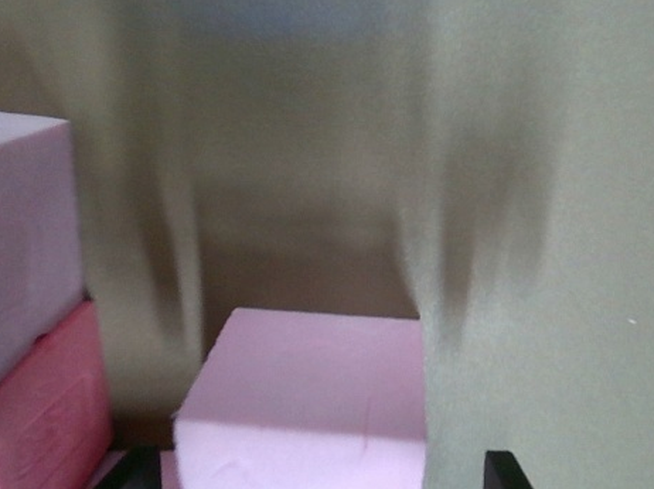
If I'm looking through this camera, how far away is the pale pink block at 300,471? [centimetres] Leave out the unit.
12.9

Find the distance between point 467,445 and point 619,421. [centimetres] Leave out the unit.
5.5

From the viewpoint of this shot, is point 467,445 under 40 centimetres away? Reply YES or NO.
YES

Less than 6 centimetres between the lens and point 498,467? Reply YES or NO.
NO

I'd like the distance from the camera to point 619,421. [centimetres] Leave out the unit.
18.8

